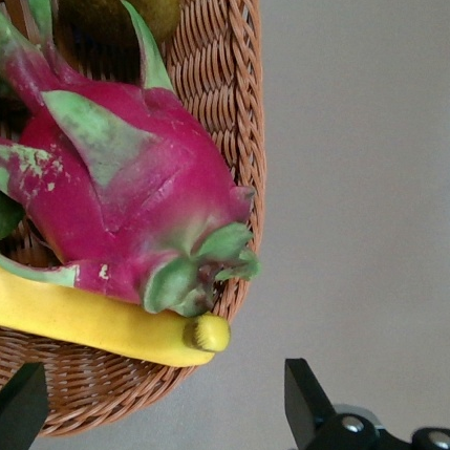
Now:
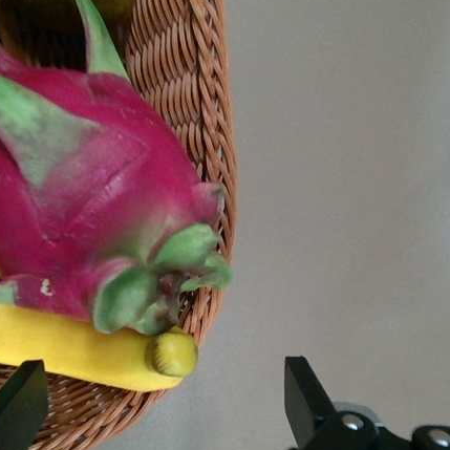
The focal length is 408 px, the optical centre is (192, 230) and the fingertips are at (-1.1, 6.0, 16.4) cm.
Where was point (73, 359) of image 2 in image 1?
[116, 336]
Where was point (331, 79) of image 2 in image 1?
[355, 88]
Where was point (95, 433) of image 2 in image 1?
[131, 403]
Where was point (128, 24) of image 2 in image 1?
[171, 39]
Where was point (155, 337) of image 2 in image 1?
[194, 318]
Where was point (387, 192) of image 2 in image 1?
[403, 196]
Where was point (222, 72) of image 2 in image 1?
[257, 87]
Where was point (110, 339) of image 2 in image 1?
[151, 319]
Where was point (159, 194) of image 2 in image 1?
[203, 196]
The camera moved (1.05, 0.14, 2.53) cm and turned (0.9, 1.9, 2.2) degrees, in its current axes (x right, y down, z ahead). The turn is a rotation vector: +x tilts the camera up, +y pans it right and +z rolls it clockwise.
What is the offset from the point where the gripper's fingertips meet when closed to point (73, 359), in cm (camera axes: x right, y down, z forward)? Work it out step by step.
In image 1: (116, 336)
Lens distortion: small
Without the rotation = (116, 336) rotated by (-0.9, -1.9, -2.2) degrees = (106, 347)
Disparity in x = 106 - 73 = 33 px
Pixels from centre = 106 - 192 = -86 px
Depth = (focal length · move right - pixels from centre · move ahead) / disparity = (408 · 1.05 - (-86) · 2.53) / 33 = (428.4 - (-217.58)) / 33 = 645.98 / 33 = 19.6 cm
Right of the camera = (x - centre x) · depth / focal length = (73 - 192) · 19.6 / 408 = -5.7 cm
Down from the camera = (y - centre y) · depth / focal length = (359 - 230) · 19.6 / 408 = 6.2 cm
From the fingertips = (right, down, depth) - fingertips = (-5.7, 6.2, 19.6) - (-1.1, 6.0, 16.4) = (-4.6, 0.2, 3.2) cm
Is that point where the fingertips would close? no
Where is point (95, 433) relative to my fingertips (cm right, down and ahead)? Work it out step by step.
In image 1: (131, 403)
Lens distortion: small
Without the rotation = (131, 403) rotated by (-0.9, -1.9, -2.2) degrees = (124, 414)
Disparity in x = 124 - 95 = 29 px
Pixels from centre = 124 - 192 = -68 px
Depth = (focal length · move right - pixels from centre · move ahead) / disparity = (408 · 1.05 - (-68) · 2.53) / 29 = (428.4 - (-172.04)) / 29 = 600.44 / 29 = 20.7 cm
Right of the camera = (x - centre x) · depth / focal length = (95 - 192) · 20.7 / 408 = -4.9 cm
Down from the camera = (y - centre y) · depth / focal length = (433 - 230) · 20.7 / 408 = 10.3 cm
From the fingertips = (right, down, depth) - fingertips = (-4.9, 10.3, 20.7) - (-1.1, 6.0, 16.4) = (-3.8, 4.3, 4.3) cm
Is that point where the fingertips would close? no
